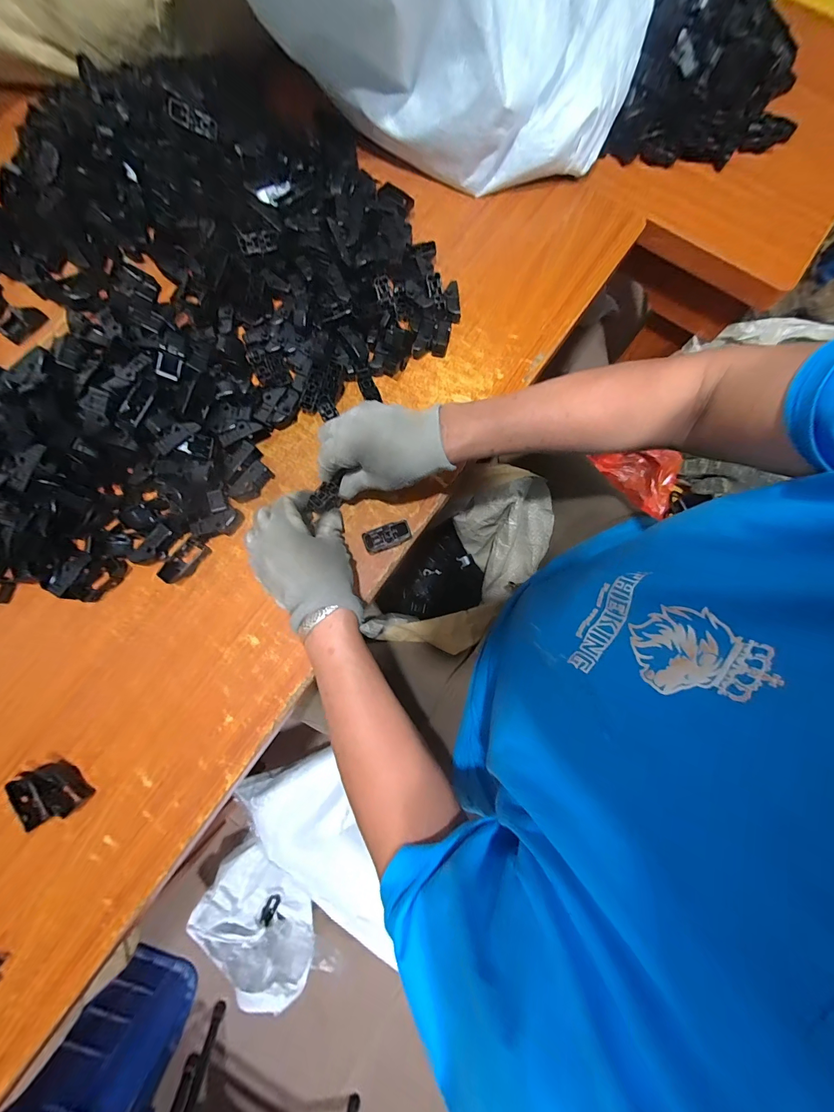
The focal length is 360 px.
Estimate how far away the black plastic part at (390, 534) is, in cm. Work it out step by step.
Opposite edges: (364, 545), (410, 528)
Physical span ≈ 5.2 cm
Span in the image = √((410 − 364)² + (545 − 528)²) = 49 px
Depth = focal length × physical span / span in the image = 360 × 5.2 / 49 = 38.2 cm
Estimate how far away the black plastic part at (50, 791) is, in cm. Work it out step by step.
Opposite edges: (11, 807), (85, 778)
Physical span ≈ 7.4 cm
Span in the image = √((85 − 11)² + (807 − 778)²) = 79 px
Depth = focal length × physical span / span in the image = 360 × 7.4 / 79 = 33.7 cm
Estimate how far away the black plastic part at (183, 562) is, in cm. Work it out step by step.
Opposite edges: (163, 582), (206, 543)
Physical span ≈ 6.1 cm
Span in the image = √((206 − 163)² + (582 − 543)²) = 58 px
Depth = focal length × physical span / span in the image = 360 × 6.1 / 58 = 37.9 cm
